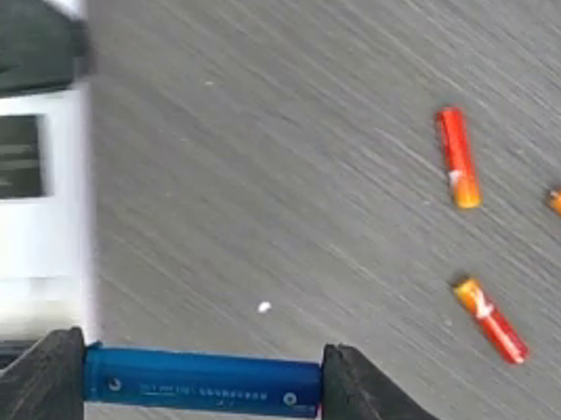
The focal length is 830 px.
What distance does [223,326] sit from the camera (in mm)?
341

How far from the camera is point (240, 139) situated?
34.5 centimetres

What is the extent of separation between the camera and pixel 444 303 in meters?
0.361

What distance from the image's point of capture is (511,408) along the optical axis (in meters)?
0.366

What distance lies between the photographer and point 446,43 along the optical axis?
36.4 cm

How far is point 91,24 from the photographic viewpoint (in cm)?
33.4

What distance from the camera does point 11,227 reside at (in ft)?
0.547

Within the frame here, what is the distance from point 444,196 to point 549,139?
54 millimetres

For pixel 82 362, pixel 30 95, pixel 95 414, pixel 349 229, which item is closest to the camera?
pixel 82 362

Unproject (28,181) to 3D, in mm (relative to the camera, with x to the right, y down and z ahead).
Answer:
(-52, -6, 165)

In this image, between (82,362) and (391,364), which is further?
(391,364)

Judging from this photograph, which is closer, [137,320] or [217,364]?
[217,364]

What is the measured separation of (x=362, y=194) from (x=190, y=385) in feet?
0.731

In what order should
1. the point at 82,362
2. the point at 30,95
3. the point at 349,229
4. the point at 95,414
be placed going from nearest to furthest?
the point at 82,362 → the point at 30,95 → the point at 95,414 → the point at 349,229

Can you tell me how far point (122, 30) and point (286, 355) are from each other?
0.495 ft

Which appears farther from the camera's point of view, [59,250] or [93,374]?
[59,250]

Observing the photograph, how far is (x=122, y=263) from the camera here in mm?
333

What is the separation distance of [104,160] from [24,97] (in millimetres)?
173

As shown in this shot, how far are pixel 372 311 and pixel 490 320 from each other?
50 mm

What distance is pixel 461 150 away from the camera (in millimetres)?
355

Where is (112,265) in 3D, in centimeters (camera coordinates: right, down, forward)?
(-6.9, 2.3, 33.2)

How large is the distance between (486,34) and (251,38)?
10.3 cm

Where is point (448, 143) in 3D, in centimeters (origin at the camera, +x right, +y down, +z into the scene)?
(7.0, -2.8, 35.6)
